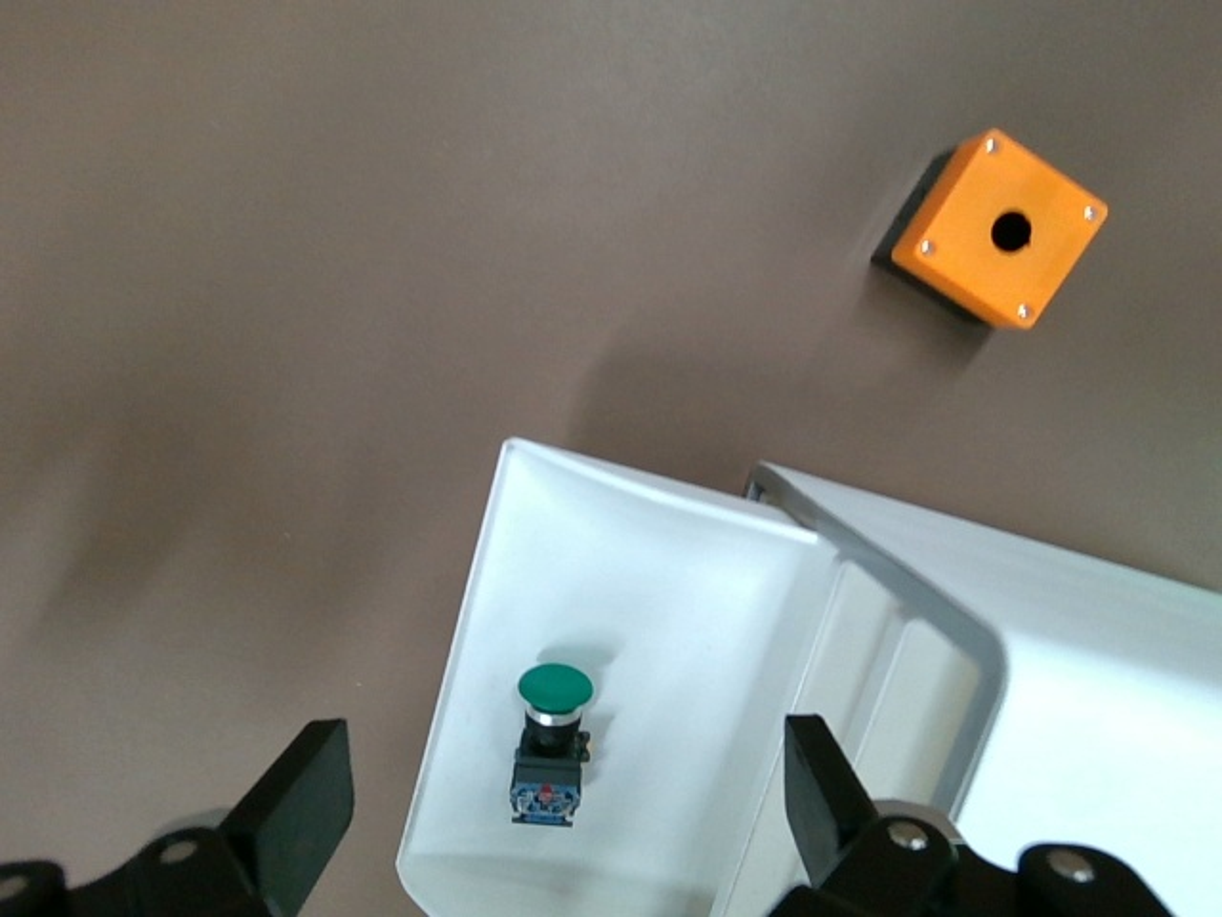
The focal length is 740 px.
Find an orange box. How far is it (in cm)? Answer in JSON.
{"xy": [995, 228], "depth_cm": 38.2}
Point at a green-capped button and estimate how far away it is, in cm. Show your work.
Pixel: (554, 688)
Opposite edges: (520, 688), (592, 688)
Apparent span = 592 - 520 = 72 px
Actual span ≈ 3.7 cm
Depth = focal length * actual span / apparent span = 740 * 3.7 / 72 = 38.0 cm
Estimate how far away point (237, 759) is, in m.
0.496
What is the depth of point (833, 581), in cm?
30.9
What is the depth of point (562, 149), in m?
0.423
